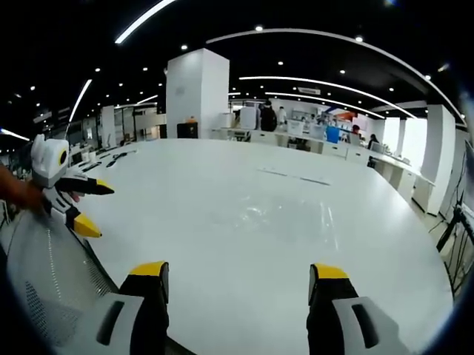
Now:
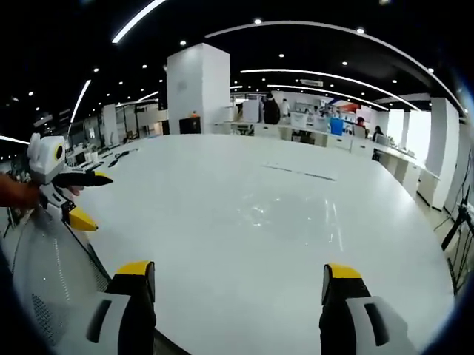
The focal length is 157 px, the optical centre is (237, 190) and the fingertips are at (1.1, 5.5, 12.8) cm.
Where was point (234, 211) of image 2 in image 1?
[230, 214]
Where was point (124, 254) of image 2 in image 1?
[124, 254]
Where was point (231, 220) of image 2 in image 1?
[228, 222]
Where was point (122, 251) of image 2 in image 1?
[122, 251]
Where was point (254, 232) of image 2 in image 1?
[251, 234]
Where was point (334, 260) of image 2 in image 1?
[322, 260]
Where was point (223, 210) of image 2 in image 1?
[220, 212]
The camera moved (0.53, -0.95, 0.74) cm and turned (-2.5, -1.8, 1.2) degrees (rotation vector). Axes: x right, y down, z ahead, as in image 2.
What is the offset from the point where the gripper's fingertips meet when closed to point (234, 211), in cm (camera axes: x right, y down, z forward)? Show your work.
Match in image 1: (230, 214)
Lens distortion: small
Corrected for the turn = (230, 214) rotated by (2.5, 1.8, -1.2) degrees = (235, 207)
Shift in y = 207 - 211 = -4 px, too small to triangulate
Depth: about 34.2 cm
Right of the camera = (x - centre x) * depth / focal length = (234 - 237) * 34.2 / 157 = -0.7 cm
Down from the camera = (y - centre y) * depth / focal length = (211 - 190) * 34.2 / 157 = 4.6 cm
Offset = (right, down, depth) - fingertips = (-0.7, 4.6, 34.2) - (1.1, 5.5, 12.8) = (-1.8, -0.9, 21.4) cm
Would closing now pinch that exact spot? no
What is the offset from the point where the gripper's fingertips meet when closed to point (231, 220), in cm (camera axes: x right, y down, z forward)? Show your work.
Match in image 1: (228, 222)
Lens distortion: small
Corrected for the turn = (228, 222) rotated by (2.5, 1.8, -1.2) degrees = (234, 215)
Shift in y = 215 - 220 = -5 px, too small to triangulate
Depth: about 31.5 cm
Right of the camera = (x - centre x) * depth / focal length = (231 - 237) * 31.5 / 157 = -1.2 cm
Down from the camera = (y - centre y) * depth / focal length = (220 - 190) * 31.5 / 157 = 6.0 cm
Offset = (right, down, depth) - fingertips = (-1.2, 6.0, 31.5) - (1.1, 5.5, 12.8) = (-2.3, 0.5, 18.7) cm
Would closing now pinch that exact spot? no
